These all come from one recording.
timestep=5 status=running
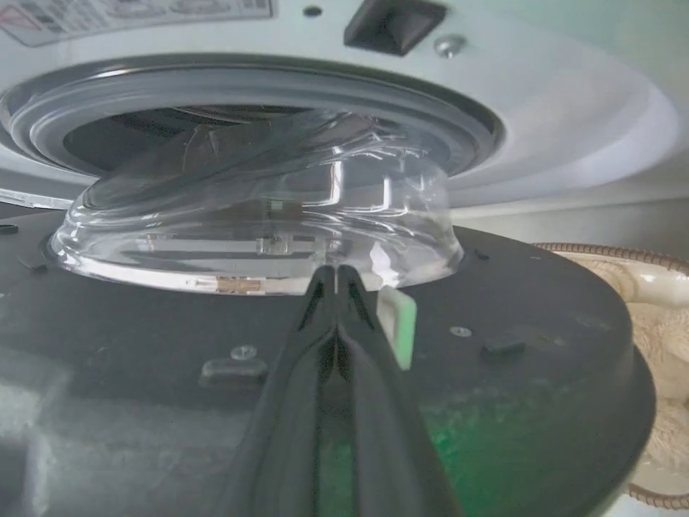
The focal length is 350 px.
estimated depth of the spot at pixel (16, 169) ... 262 mm.
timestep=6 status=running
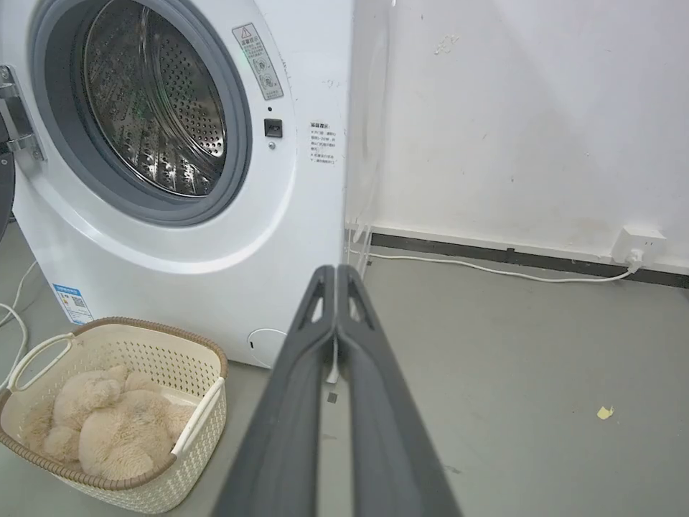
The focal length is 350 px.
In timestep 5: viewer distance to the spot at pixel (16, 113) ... 148 mm.
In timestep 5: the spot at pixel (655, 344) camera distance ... 369 mm.
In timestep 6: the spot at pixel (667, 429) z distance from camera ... 637 mm.
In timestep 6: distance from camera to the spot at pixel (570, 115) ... 810 mm.
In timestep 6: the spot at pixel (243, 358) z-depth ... 670 mm.
